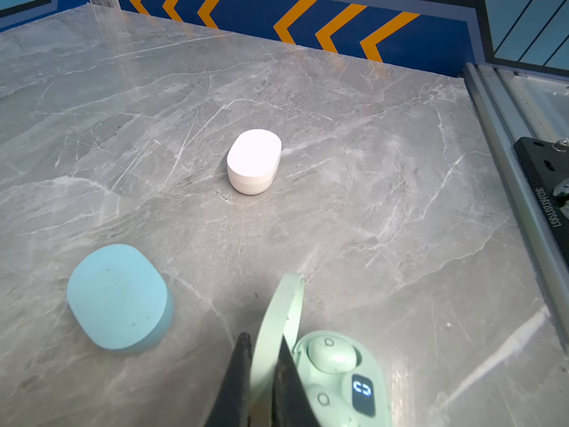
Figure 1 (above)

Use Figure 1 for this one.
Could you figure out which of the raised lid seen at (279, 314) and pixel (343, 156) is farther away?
pixel (343, 156)
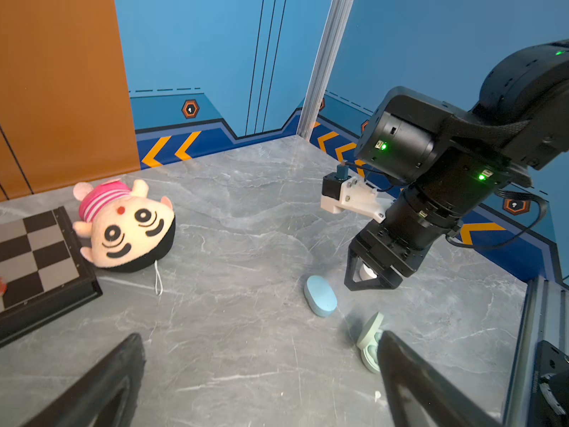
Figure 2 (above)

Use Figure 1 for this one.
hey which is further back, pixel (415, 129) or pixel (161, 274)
pixel (415, 129)
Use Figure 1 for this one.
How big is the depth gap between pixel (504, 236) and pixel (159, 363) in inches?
3.4
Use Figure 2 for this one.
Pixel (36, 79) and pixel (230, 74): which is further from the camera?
pixel (230, 74)
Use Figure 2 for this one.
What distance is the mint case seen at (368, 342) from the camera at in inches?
13.6
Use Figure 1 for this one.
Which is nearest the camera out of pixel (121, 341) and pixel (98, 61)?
pixel (121, 341)
